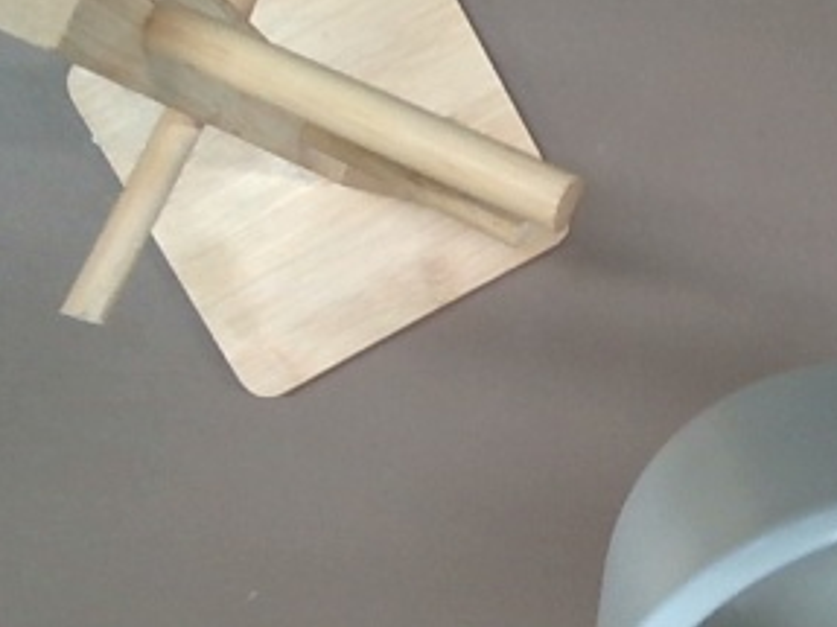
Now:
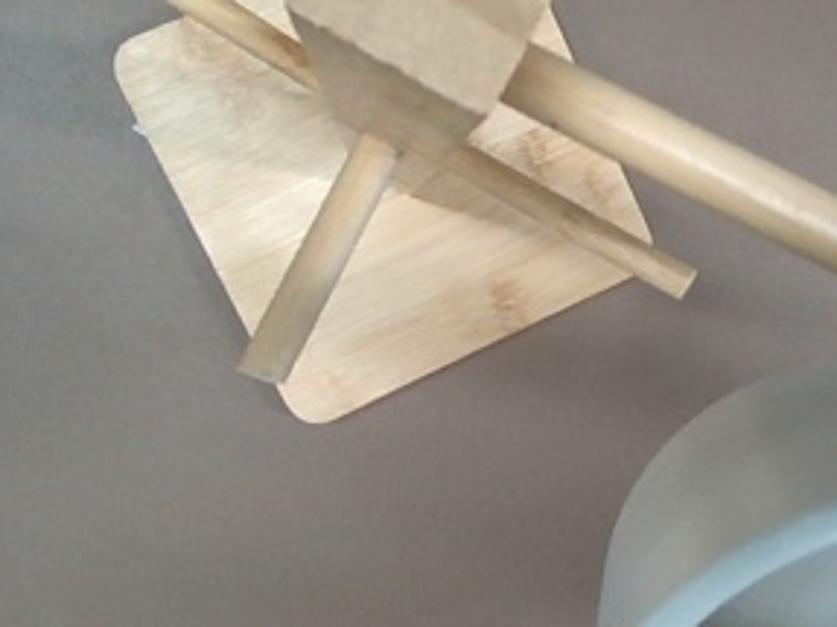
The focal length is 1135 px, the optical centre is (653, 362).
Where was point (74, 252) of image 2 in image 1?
[46, 253]
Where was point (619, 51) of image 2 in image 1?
[531, 36]
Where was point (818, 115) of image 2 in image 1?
[728, 82]
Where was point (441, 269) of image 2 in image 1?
[374, 249]
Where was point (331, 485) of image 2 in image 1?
[288, 454]
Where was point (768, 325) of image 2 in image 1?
[693, 286]
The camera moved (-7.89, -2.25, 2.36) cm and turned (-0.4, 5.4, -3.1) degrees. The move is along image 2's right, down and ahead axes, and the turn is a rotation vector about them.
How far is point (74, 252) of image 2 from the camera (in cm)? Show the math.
Match in image 1: (46, 253)
Lens distortion: small
With the camera's turn undone = (46, 253) rotated by (0.4, -5.4, 3.1) degrees = (-92, 201)
Disparity in x = -92 - 74 = -166 px
Pixels from centre = -92 - 653 = -745 px
Depth = (focal length · move right - pixels from centre · move ahead) / disparity = (1135 · (-7.89) - (-745) · 2.36) / (-166) = (-8955.15 - (-1758.2)) / (-166) = -7196.95 / (-166) = 43.4 cm
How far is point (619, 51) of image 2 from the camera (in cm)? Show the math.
Match in image 1: (531, 36)
Lens distortion: small
With the camera's turn undone = (531, 36) rotated by (0.4, -5.4, 3.1) degrees = (439, 14)
Disparity in x = 439 - 619 = -180 px
Pixels from centre = 439 - 653 = -214 px
Depth = (focal length · move right - pixels from centre · move ahead) / disparity = (1135 · (-7.89) - (-214) · 2.36) / (-180) = (-8955.15 - (-505.04)) / (-180) = -8450.11 / (-180) = 46.9 cm
